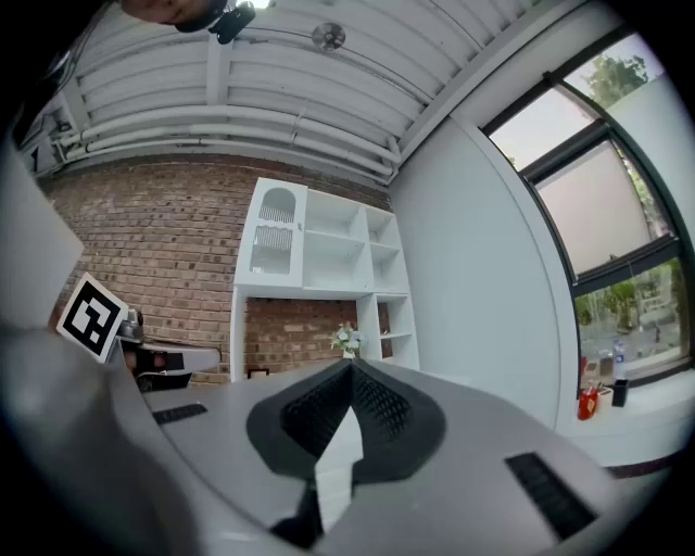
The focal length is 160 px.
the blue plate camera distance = can't see any blue plate
